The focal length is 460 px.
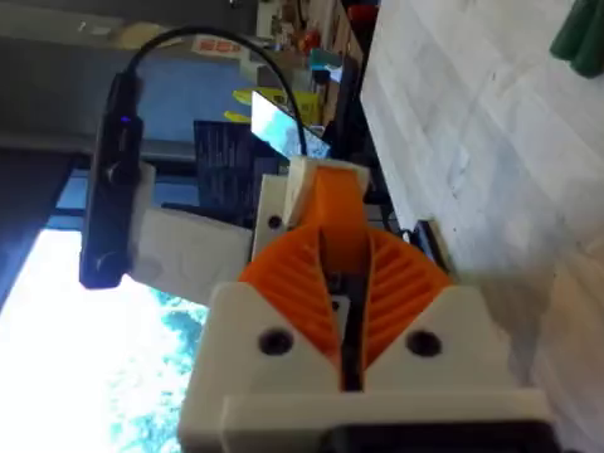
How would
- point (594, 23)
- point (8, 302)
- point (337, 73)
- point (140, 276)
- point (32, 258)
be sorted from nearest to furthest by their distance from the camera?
point (594, 23) < point (140, 276) < point (337, 73) < point (8, 302) < point (32, 258)

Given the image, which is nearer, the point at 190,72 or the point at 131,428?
the point at 131,428

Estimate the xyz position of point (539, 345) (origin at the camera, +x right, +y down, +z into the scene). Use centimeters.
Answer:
(16.1, 8.1, 30.2)

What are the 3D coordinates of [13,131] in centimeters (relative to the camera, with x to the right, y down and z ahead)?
(-203.1, -67.4, 339.4)

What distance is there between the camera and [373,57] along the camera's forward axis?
0.82 metres

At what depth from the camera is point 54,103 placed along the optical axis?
3.27 meters

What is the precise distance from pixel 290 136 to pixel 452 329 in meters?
1.10

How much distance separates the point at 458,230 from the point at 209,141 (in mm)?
1740

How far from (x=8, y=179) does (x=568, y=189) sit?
3.66 meters

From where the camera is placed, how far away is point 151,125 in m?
3.40

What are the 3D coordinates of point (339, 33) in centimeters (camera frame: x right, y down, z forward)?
(14.1, -72.9, 171.4)

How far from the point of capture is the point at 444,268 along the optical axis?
45.5 cm

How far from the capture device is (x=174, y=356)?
2583 mm

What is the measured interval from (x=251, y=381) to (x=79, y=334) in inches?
109.11

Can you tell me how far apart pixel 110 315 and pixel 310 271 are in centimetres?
278.7

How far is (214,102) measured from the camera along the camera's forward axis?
3264 mm

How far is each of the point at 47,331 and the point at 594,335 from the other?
2.77 m

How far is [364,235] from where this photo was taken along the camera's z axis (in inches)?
6.72

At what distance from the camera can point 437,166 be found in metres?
0.49

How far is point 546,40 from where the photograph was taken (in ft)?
1.03

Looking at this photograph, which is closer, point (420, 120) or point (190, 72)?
point (420, 120)

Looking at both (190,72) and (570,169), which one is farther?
(190,72)

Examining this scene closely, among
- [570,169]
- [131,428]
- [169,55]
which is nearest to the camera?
[570,169]
